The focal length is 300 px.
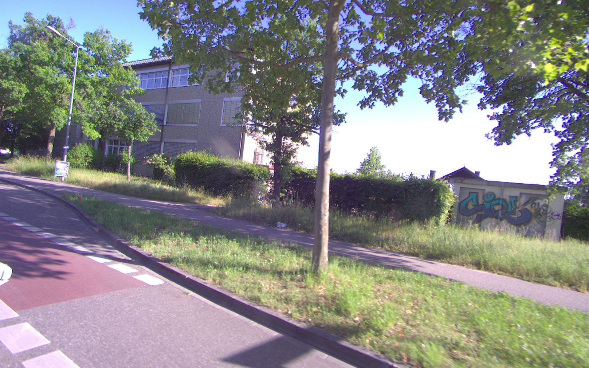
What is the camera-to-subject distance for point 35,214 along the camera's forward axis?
8491 millimetres

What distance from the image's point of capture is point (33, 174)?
21.3 m

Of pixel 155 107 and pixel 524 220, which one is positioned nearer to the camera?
pixel 524 220

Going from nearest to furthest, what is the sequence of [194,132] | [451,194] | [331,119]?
1. [331,119]
2. [451,194]
3. [194,132]

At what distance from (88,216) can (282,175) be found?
7.49 metres

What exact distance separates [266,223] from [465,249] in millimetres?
6262

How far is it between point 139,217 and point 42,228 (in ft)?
7.12

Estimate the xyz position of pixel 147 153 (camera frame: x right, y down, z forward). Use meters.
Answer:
(-15.81, -3.10, 32.65)

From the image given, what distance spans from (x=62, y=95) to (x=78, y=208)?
58.8 ft

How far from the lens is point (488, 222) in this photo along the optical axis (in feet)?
53.2

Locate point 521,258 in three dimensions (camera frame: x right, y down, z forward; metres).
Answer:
(5.77, 1.81, 7.64)

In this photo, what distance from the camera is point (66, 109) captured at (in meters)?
25.7

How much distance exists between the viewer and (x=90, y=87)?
24.3 metres

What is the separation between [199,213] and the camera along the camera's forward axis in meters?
12.0

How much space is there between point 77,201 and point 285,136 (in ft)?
27.8

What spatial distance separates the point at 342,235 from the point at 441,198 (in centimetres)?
591

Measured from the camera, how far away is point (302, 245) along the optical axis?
7803 mm

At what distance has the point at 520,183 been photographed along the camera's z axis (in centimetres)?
1557

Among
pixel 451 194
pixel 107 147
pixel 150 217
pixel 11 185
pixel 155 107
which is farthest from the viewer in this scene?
pixel 107 147

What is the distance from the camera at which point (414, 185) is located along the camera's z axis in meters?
13.3

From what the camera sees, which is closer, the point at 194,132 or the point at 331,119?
the point at 331,119

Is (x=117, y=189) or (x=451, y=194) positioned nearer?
(x=451, y=194)

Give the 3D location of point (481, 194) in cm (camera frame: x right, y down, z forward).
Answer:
(1023, 58, 1655)
